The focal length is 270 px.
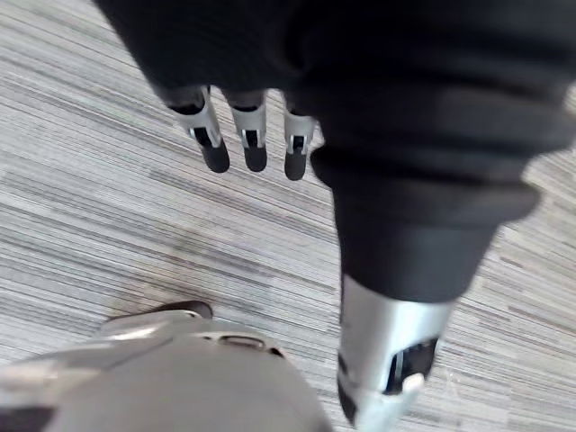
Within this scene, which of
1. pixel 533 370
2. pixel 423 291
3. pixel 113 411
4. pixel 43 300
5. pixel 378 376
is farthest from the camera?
pixel 533 370

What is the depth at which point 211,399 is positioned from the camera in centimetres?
13.3

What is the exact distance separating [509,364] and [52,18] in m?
1.14

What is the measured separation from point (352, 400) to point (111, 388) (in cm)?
11.3

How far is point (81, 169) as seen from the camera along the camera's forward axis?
0.44 m

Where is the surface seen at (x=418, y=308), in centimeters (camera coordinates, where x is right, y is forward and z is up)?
(2.7, 5.9, -1.8)

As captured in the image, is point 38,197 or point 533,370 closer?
point 38,197

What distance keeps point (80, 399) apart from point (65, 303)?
39.3 cm

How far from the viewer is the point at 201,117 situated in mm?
129

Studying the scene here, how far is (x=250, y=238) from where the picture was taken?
49.7cm

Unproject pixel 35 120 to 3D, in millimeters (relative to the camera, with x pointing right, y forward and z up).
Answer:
(-415, 432, 167)

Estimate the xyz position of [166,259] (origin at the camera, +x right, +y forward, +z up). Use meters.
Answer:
(-0.217, 0.457, -0.058)

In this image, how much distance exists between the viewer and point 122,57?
47.9 centimetres

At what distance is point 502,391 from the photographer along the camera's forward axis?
1.994 ft

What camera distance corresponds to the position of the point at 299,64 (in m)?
0.05

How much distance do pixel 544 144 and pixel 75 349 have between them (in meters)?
0.22

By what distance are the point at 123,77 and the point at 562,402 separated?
1.19 m

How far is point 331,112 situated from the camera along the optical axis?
4.9 cm

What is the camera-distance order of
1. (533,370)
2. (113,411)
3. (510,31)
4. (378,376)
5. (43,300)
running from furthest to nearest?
1. (533,370)
2. (43,300)
3. (113,411)
4. (378,376)
5. (510,31)

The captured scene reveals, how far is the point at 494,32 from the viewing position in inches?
1.40

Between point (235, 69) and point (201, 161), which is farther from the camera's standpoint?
point (201, 161)

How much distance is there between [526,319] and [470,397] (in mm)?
239

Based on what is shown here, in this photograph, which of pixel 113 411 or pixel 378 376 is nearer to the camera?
pixel 378 376
